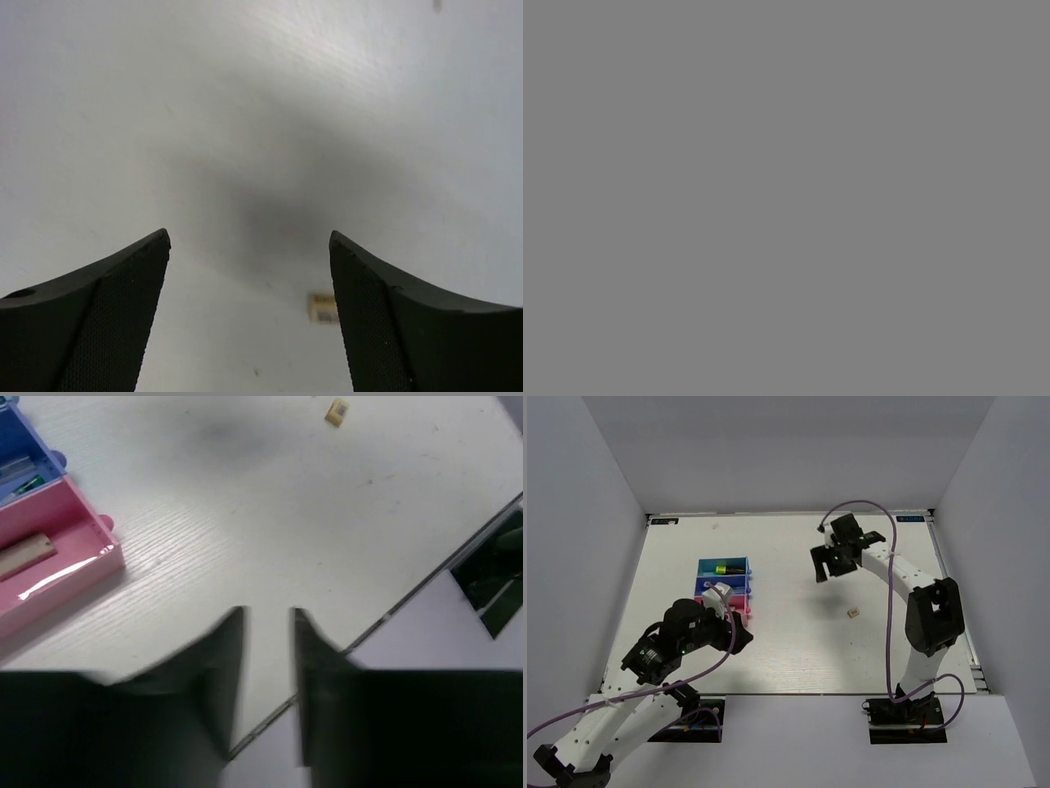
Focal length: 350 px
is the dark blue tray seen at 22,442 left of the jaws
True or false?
true
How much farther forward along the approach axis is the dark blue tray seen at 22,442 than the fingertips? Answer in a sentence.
In the gripper's forward direction, the gap from the tips to the dark blue tray seen at 22,442 measures 22.2cm.
